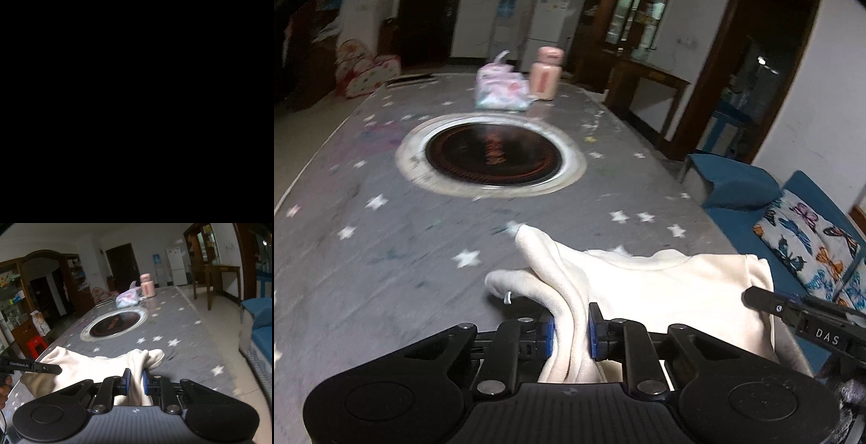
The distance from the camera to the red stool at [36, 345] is 1.57m.
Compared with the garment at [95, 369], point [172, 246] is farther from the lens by 3.32m.
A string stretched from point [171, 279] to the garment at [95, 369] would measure 4.69m.
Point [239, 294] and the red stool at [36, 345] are 3.64m apart.
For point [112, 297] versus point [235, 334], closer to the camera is point [235, 334].
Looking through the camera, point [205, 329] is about 0.32m away.
